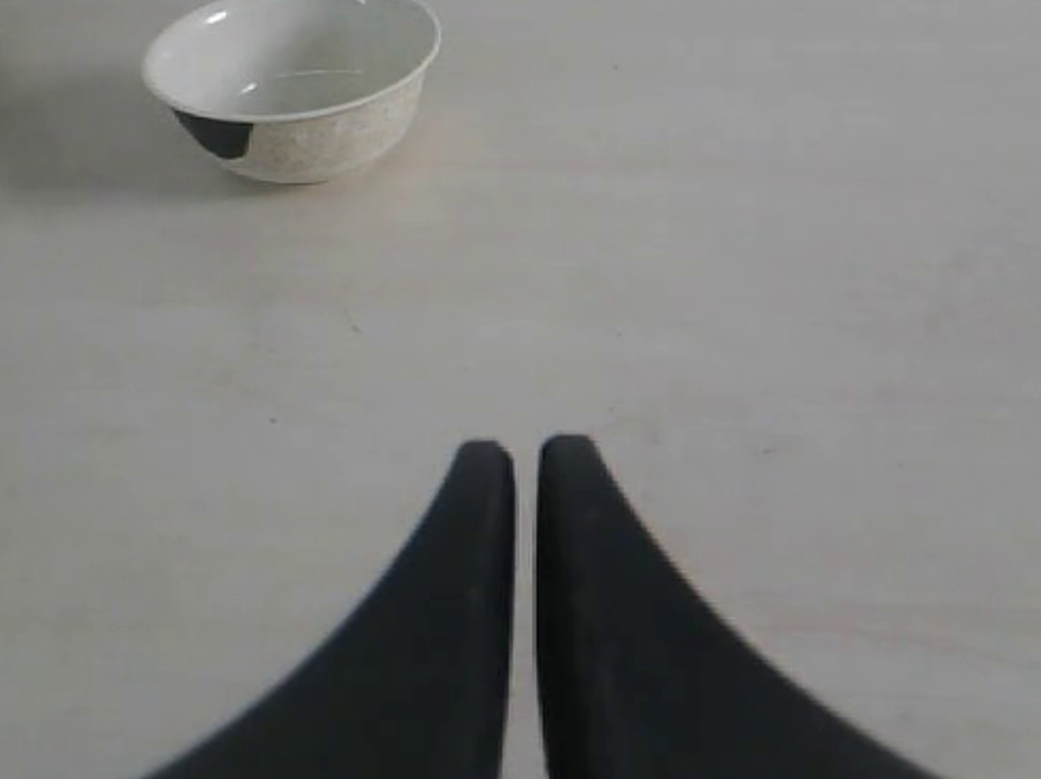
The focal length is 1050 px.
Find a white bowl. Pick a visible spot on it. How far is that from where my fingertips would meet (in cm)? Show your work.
Where the fingertips would meet: pixel (524, 513), depth ≈ 12.0 cm
White bowl: pixel (292, 79), depth ≈ 50.3 cm
Forward = object depth − fingertip depth = 50.3 − 12.0 = 38.3 cm
Right of the fingertips ≈ -11.3 cm
Down from the fingertips ≈ -10.6 cm
Straight-line distance = √(forward² + right² + down²) = √(38.3² + (-11.3)² + (-10.6)²) = 41.3 cm
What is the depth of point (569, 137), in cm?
48.7
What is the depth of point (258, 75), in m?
0.496
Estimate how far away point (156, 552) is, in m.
0.315
